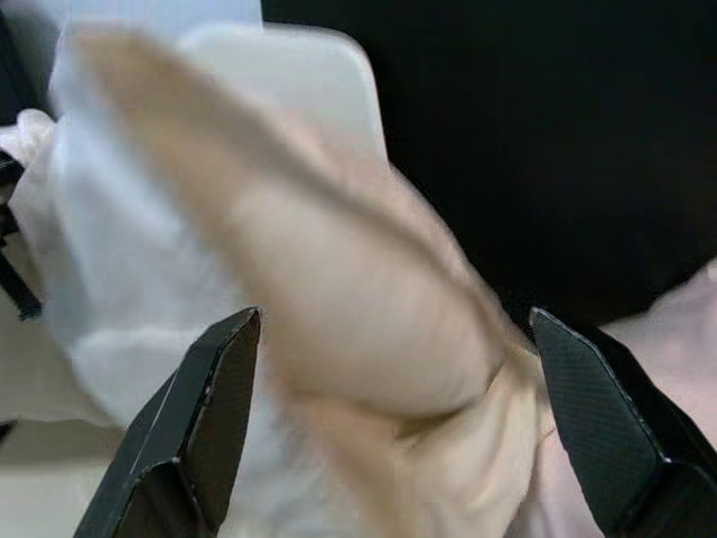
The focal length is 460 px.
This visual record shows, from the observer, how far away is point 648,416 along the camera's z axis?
7.3 cm

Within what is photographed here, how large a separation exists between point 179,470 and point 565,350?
79 millimetres

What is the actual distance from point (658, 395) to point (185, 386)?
8.1 cm

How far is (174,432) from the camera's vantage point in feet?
0.233

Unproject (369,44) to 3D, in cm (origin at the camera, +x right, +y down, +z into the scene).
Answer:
(1.0, -20.7, 43.1)

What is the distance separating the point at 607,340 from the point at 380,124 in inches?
14.55

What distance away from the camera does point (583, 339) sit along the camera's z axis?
0.092 meters

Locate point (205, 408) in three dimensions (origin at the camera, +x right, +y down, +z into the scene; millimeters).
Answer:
(-25, 24, 76)

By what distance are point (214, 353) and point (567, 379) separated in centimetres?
7.3

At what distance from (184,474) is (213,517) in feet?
0.049

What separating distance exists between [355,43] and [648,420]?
1.417 feet

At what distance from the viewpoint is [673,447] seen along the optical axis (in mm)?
68

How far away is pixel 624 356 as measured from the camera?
86 millimetres

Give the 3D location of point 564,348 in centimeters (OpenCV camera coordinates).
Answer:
(4.5, 1.9, 9.9)

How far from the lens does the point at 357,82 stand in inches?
16.73

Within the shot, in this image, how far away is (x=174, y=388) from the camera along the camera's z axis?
78 millimetres

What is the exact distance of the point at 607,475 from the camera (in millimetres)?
81

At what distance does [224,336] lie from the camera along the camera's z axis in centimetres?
9.2
